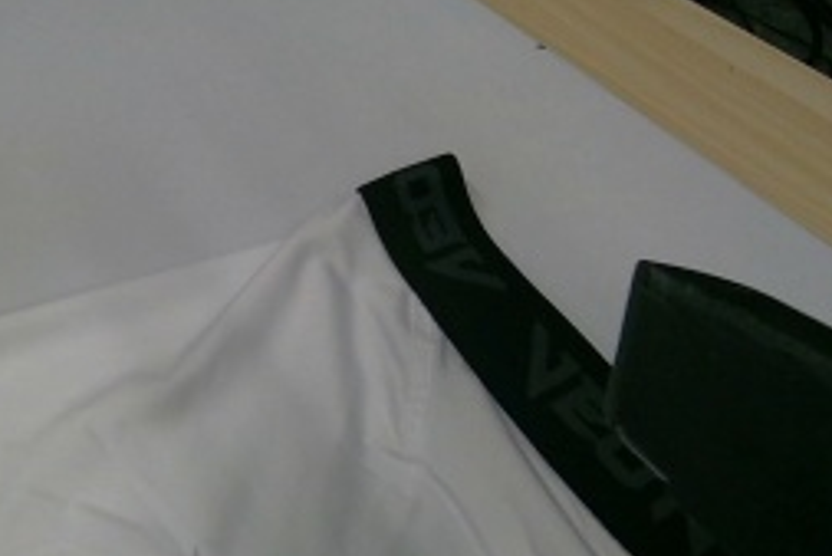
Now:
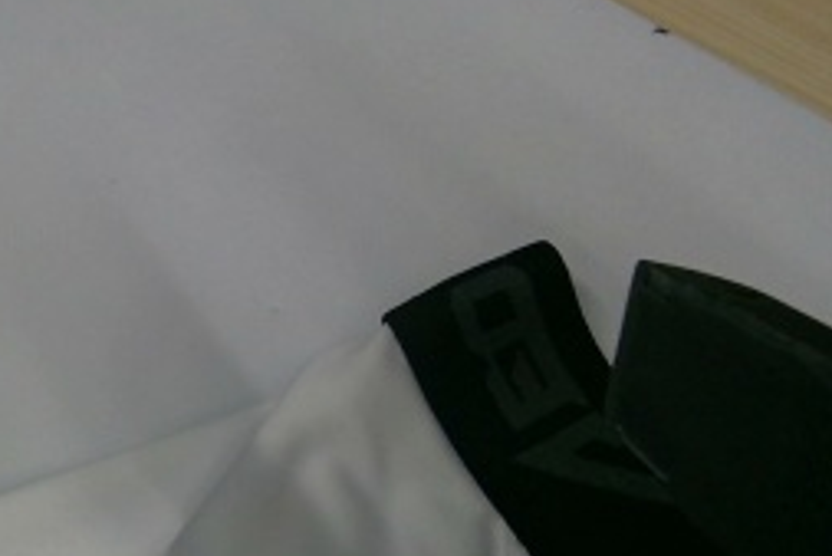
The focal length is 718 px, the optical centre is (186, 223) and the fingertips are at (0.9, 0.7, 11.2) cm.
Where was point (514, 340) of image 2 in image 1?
[429, 206]
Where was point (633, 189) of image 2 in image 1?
[508, 135]
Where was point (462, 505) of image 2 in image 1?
[394, 284]
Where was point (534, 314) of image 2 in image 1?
[440, 191]
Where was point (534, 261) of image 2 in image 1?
[443, 164]
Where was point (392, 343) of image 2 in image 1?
[361, 202]
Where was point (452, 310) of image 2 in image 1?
[394, 187]
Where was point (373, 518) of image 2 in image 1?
[345, 292]
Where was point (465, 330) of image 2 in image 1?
[401, 199]
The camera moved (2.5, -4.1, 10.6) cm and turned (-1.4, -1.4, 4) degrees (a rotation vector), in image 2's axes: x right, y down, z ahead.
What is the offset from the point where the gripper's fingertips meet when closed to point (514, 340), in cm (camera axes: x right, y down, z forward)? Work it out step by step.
Same point in image 1: (429, 206)
Lens distortion: small
With the camera's turn undone = (429, 206) rotated by (1.4, 1.4, -4) degrees = (447, 171)
Parallax in y = 171 - 340 = -169 px
Pixels from centre = 171 - 223 = -52 px
Depth = (focal length * move down - pixels from centre * move ahead) / parallax = (718 * (-4.1) - (-52) * 10.6) / (-169) = (-2943.8 - (-551.2)) / (-169) = -2392.6 / (-169) = 14.2 cm
Right of the camera = (x - centre x) * depth / focal length = (514 - 186) * 14.2 / 718 = 6.5 cm
Down from the camera = (y - centre y) * depth / focal length = (340 - 223) * 14.2 / 718 = 2.3 cm
Offset = (right, down, depth) - fingertips = (6.5, 2.3, 14.2) - (0.9, 0.7, 11.2) = (5.6, 1.6, 3.0) cm
Between the fingers? no
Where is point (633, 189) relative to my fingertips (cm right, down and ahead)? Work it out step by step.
Same point in image 1: (508, 135)
Lens distortion: small
With the camera's turn undone = (508, 135) rotated by (1.4, 1.4, -4) degrees = (523, 93)
Parallax in x = 523 - 633 = -110 px
Pixels from centre = 523 - 186 = 337 px
Depth = (focal length * move right - pixels from centre * move ahead) / parallax = (718 * 2.5 - 337 * 10.6) / (-110) = (1795 - 3572.2) / (-110) = -1777.2 / (-110) = 16.2 cm
Right of the camera = (x - centre x) * depth / focal length = (633 - 186) * 16.2 / 718 = 10.1 cm
Down from the camera = (y - centre y) * depth / focal length = (189 - 223) * 16.2 / 718 = -0.8 cm
Offset = (right, down, depth) - fingertips = (10.1, -0.8, 16.2) - (0.9, 0.7, 11.2) = (9.2, -1.5, 5.0) cm
Between the fingers? no
